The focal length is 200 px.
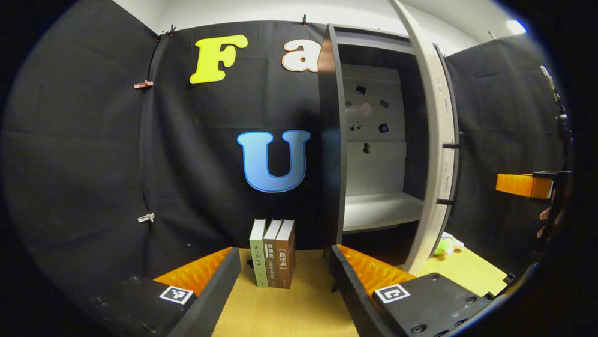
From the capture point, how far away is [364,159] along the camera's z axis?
766 millimetres

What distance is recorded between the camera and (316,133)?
839mm

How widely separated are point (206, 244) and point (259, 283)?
0.423m

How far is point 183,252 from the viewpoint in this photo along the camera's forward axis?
30.90 inches

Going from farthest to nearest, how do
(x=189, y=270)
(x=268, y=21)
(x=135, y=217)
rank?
(x=268, y=21) > (x=135, y=217) > (x=189, y=270)

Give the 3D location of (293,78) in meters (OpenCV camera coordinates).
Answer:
(-0.022, -0.471, 0.797)

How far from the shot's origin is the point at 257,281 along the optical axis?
0.574 meters

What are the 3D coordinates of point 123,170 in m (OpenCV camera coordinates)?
(-0.681, 0.021, 0.513)

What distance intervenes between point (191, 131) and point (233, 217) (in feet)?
1.610

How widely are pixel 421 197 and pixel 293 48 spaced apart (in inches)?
37.63

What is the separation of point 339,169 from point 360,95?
479mm

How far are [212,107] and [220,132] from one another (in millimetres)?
138

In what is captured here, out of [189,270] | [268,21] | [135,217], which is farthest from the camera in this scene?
[268,21]

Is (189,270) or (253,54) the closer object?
(189,270)

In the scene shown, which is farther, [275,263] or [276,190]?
[276,190]

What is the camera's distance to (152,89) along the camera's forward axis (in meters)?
0.628

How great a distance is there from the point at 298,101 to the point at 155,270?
1145 millimetres

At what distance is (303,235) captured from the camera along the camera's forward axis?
90.0cm

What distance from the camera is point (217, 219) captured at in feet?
2.706

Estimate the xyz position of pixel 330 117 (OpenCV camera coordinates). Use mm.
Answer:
(92, -166, 532)

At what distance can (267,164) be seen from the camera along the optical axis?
84.1 cm

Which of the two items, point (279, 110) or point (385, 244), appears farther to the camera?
point (279, 110)

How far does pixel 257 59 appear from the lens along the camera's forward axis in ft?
2.492
